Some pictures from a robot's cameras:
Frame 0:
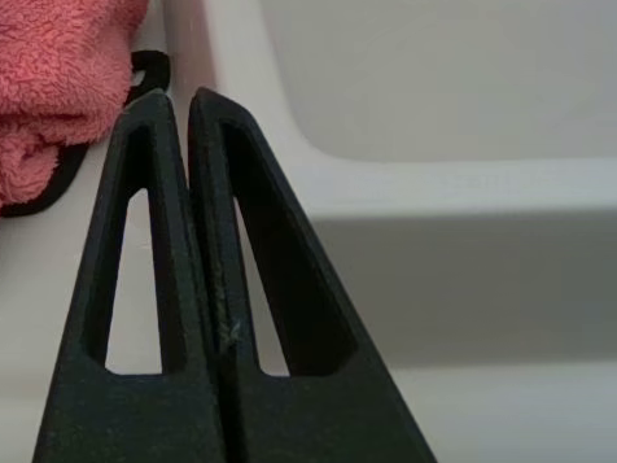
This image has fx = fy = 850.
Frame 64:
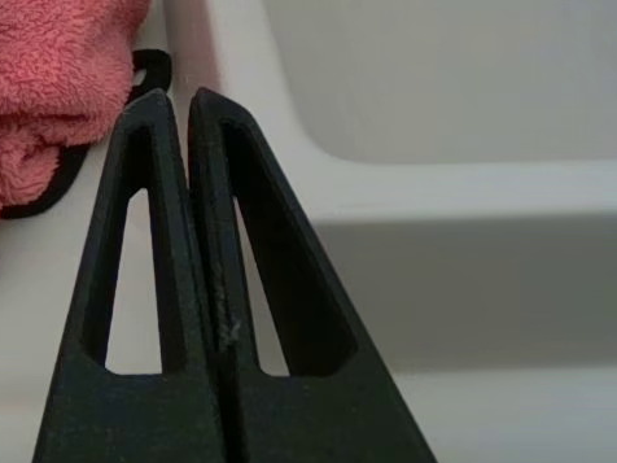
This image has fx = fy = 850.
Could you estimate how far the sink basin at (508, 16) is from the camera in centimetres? 44.6
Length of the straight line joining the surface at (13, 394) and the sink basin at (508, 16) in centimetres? 33.8
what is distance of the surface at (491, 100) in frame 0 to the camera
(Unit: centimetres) 39.9
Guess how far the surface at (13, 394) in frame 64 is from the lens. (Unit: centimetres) 19.2
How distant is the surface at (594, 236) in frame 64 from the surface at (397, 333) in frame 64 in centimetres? 4.5
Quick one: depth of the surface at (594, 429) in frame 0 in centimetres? 21.5
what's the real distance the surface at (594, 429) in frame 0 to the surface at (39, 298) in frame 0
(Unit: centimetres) 13.5
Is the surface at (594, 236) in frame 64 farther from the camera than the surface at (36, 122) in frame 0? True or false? False.
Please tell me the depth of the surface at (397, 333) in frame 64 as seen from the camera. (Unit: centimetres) 20.1
